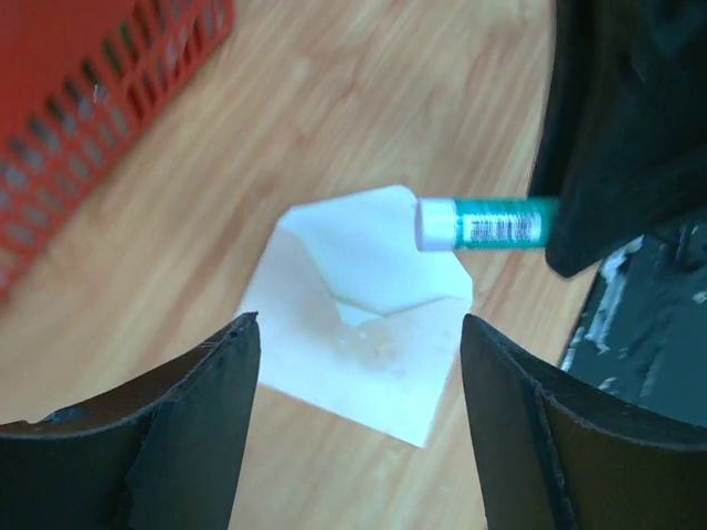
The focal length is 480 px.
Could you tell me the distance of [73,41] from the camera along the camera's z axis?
0.26 metres

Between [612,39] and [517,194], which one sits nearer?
[612,39]

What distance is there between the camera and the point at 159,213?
369 millimetres

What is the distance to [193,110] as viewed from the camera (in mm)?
392

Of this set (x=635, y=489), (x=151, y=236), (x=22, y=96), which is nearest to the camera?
(x=635, y=489)

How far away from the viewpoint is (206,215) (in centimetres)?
37.1

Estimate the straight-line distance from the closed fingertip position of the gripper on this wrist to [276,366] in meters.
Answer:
0.21

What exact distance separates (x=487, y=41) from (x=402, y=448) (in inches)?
13.88

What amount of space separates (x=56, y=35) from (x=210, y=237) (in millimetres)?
159

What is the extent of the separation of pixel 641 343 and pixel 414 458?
0.638ft

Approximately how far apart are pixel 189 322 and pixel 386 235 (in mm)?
160

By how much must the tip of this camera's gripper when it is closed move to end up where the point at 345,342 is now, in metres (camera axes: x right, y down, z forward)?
(-0.008, 0.038, 0.199)

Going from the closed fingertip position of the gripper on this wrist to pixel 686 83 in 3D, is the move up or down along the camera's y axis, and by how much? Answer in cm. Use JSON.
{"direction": "up", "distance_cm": 6.4}

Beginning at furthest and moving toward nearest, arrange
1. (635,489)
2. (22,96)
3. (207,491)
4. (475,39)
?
(475,39) → (22,96) → (207,491) → (635,489)

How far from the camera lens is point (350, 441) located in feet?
1.10

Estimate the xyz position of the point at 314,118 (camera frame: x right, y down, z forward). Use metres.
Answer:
(-0.032, -0.121, 0.396)

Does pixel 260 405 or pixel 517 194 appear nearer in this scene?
pixel 260 405

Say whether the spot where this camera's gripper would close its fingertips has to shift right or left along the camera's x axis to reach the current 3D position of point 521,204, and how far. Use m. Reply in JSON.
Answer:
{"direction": "right", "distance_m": 0.057}

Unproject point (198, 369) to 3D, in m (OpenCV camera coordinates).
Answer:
(-0.032, 0.021, 0.098)

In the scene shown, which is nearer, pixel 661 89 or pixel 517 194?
pixel 661 89

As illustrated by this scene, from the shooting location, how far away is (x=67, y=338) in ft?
1.12

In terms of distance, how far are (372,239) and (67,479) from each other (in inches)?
12.76

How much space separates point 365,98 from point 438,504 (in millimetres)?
319

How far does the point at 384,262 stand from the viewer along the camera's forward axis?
36.6 cm

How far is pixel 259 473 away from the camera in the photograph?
327 millimetres

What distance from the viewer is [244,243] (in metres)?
0.37

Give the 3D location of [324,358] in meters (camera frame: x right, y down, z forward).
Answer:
(-0.021, 0.068, 0.346)
